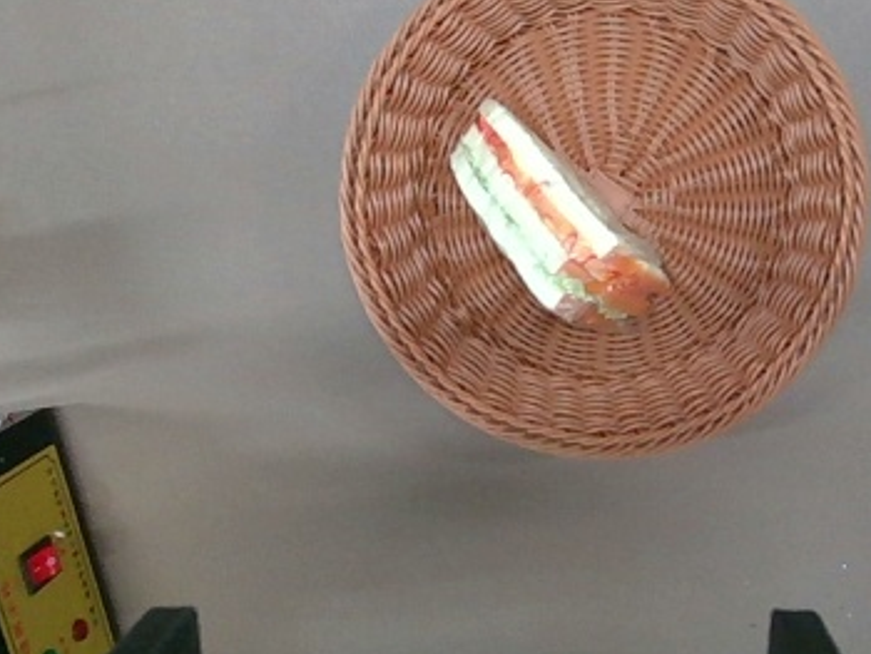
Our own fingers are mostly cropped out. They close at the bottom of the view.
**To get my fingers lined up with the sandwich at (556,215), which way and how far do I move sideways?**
1.0 centimeters right

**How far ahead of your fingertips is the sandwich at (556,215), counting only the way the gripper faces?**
33.5 centimeters

